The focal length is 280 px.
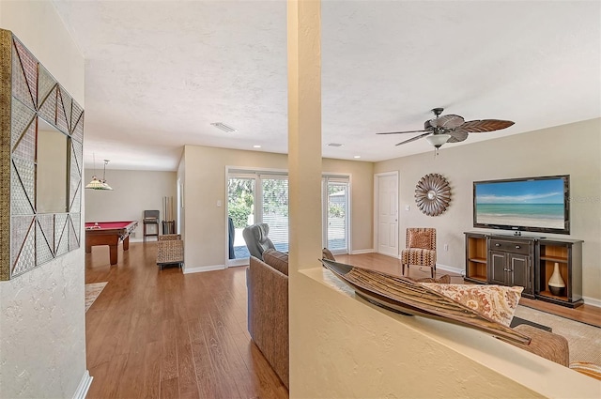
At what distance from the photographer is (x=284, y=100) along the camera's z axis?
2.94 m

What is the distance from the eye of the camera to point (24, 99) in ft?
3.77

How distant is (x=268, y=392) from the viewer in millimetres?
1895

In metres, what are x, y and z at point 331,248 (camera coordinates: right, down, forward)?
(0.77, 1.20, 6.73)

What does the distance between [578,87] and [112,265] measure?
7.48m

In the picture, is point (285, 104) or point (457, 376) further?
point (285, 104)

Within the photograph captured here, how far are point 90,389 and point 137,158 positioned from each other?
19.5 ft

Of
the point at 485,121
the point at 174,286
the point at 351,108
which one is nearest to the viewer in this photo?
the point at 485,121

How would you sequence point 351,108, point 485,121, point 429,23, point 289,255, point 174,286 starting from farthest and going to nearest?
point 174,286 → point 351,108 → point 485,121 → point 429,23 → point 289,255

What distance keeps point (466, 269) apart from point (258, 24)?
4.79m

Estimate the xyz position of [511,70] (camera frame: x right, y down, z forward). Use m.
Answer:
(1.71, -1.05, 2.24)

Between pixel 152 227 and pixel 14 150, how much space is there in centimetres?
905

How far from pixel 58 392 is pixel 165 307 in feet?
6.40

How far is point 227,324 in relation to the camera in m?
2.94

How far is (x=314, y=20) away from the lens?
124 centimetres

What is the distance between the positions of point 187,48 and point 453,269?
5.49 meters

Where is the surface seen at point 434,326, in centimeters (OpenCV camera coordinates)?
(32, 30, 66)

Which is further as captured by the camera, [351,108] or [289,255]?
[351,108]

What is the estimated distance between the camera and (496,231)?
4.53 metres

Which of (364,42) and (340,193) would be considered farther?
(340,193)

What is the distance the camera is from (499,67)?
218 centimetres

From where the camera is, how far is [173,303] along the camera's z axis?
3527mm

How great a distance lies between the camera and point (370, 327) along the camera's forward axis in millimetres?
794
